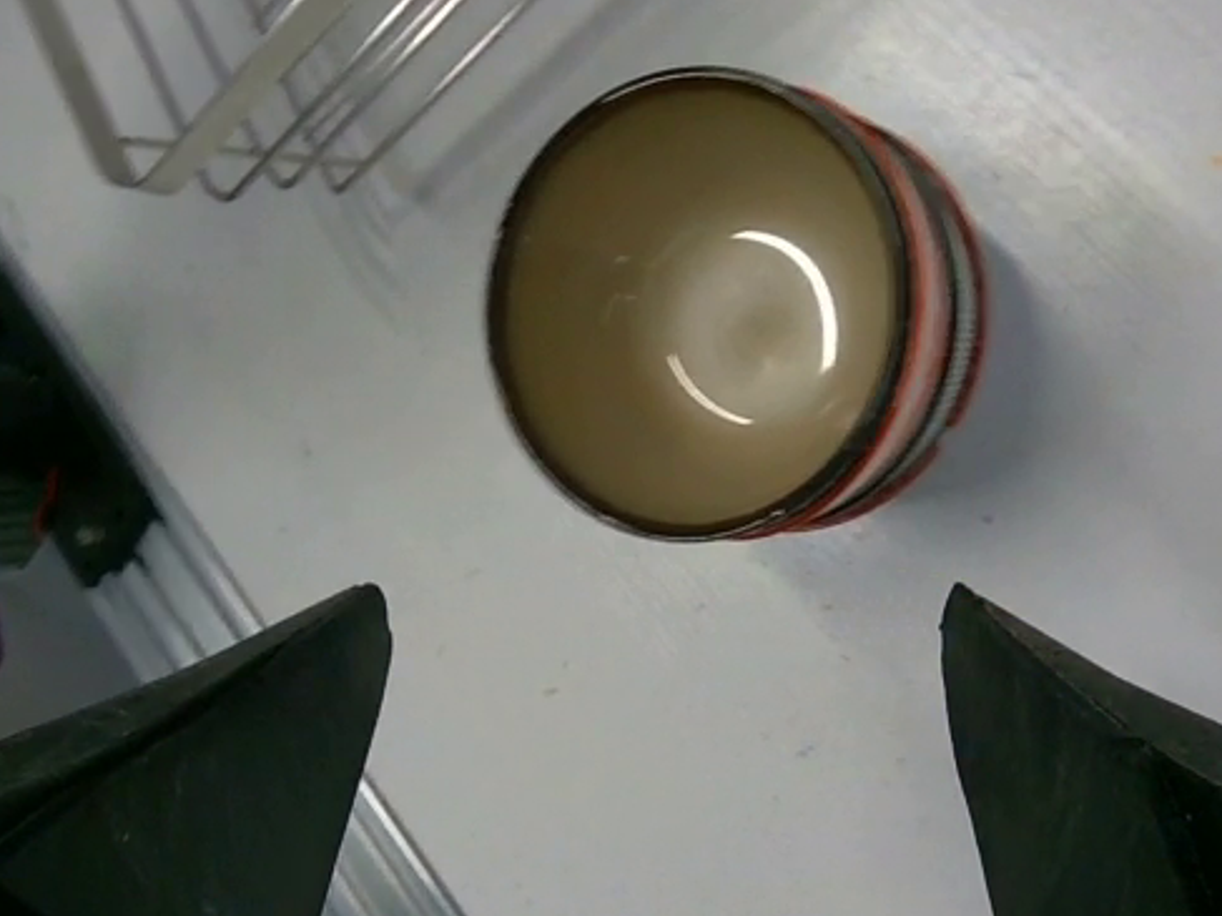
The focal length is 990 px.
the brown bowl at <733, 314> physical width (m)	0.127
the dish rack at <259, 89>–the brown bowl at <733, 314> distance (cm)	16.4
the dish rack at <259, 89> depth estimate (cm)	30.3
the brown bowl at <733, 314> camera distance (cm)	28.4
